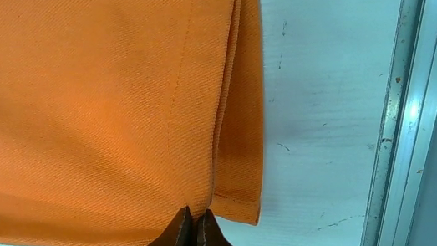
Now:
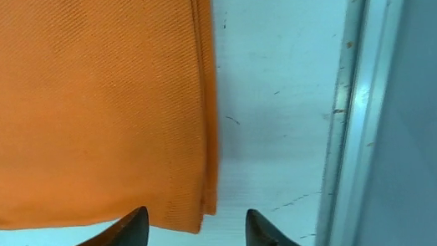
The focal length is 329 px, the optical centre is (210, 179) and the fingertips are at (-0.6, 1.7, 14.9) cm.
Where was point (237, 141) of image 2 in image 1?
[285, 165]
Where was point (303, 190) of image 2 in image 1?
[348, 212]
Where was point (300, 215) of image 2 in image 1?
[344, 236]
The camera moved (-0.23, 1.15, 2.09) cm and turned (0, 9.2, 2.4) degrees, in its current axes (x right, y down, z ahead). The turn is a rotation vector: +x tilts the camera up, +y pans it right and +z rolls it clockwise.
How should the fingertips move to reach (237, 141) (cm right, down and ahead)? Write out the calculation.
Match in image 1: (285, 165)
Lens distortion: small
Corrected for the turn = (285, 165) rotated by (0, -9.2, -2.4) degrees = (230, 163)
Parallax in y = 163 - 141 = 22 px
Pixels from centre = 163 - 179 = -16 px
Depth = (focal length * move down - pixels from centre * move ahead) / parallax = (329 * 1.15 - (-16) * 2.09) / 22 = (378.35 - (-33.44)) / 22 = 411.79 / 22 = 18.7 cm
Right of the camera = (x - centre x) * depth / focal length = (237 - 210) * 18.7 / 329 = 1.5 cm
Down from the camera = (y - centre y) * depth / focal length = (141 - 179) * 18.7 / 329 = -2.2 cm
From the fingertips = (right, down, depth) - fingertips = (1.5, -2.2, 18.7) - (-0.6, 1.7, 14.9) = (2.1, -3.9, 3.8) cm
Between the fingers? no
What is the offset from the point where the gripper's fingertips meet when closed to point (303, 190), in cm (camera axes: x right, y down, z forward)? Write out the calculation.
Match in image 1: (348, 212)
Lens distortion: small
Corrected for the turn = (348, 212) rotated by (0, -9.2, -2.4) degrees = (291, 206)
Parallax in y = 206 - 190 = 16 px
Pixels from centre = 206 - 179 = 27 px
Depth = (focal length * move down - pixels from centre * move ahead) / parallax = (329 * 1.15 - 27 * 2.09) / 16 = (378.35 - 56.43) / 16 = 321.92 / 16 = 20.1 cm
Right of the camera = (x - centre x) * depth / focal length = (303 - 210) * 20.1 / 329 = 5.7 cm
Down from the camera = (y - centre y) * depth / focal length = (190 - 179) * 20.1 / 329 = 0.7 cm
From the fingertips = (right, down, depth) - fingertips = (5.7, 0.7, 20.1) - (-0.6, 1.7, 14.9) = (6.3, -1.0, 5.2) cm
Between the fingers? no
